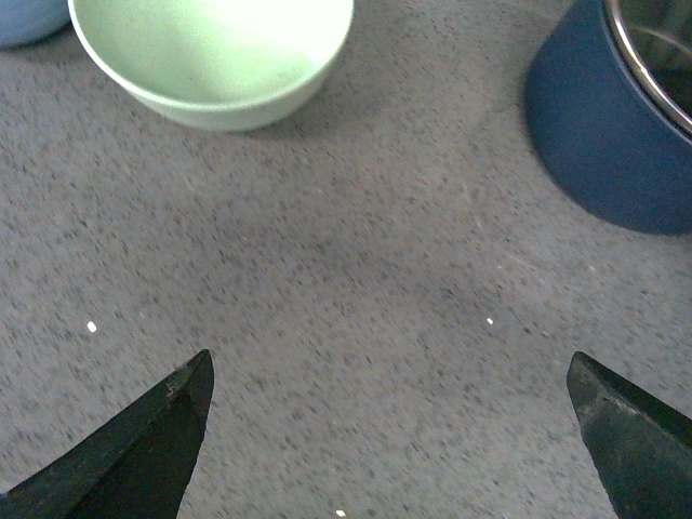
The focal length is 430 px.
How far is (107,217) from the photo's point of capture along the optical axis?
0.235m

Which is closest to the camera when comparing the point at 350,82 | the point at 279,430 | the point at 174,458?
the point at 174,458

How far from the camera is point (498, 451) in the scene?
0.747ft

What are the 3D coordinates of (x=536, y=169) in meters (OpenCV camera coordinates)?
(0.120, -0.060, 0.271)

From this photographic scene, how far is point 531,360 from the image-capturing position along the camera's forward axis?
0.241 m

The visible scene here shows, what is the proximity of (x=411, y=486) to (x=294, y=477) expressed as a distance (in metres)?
0.060

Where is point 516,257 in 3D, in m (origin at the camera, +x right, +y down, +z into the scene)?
(0.101, -0.004, 0.255)

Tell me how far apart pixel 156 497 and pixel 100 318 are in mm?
174

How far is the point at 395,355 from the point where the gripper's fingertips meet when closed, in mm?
137

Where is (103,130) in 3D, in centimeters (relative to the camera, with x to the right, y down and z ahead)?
(-14.0, -7.8, 24.6)

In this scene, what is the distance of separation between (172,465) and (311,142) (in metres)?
0.209

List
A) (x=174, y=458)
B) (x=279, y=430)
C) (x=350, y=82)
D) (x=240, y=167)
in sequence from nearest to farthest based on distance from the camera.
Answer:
(x=174, y=458) → (x=279, y=430) → (x=240, y=167) → (x=350, y=82)

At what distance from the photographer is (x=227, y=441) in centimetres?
21.5

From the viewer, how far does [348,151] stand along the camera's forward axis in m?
0.259

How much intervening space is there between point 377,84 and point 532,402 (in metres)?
0.211

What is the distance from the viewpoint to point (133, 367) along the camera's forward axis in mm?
218

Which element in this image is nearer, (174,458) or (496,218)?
(174,458)

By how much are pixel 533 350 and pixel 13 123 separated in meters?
0.321

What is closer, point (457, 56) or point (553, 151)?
point (553, 151)

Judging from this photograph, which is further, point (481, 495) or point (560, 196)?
point (560, 196)

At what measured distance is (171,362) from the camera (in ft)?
0.725

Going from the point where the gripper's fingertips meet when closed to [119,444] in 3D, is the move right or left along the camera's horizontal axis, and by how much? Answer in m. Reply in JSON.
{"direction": "left", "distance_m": 0.044}

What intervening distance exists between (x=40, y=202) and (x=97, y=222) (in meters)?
0.033

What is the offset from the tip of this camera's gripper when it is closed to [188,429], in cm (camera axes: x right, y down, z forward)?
(-4.0, 1.1, -1.3)

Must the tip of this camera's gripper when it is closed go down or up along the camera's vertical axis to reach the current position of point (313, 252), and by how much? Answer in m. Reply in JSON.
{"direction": "up", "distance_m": 0.029}

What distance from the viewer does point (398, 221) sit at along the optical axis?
0.252 metres

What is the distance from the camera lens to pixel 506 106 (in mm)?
279
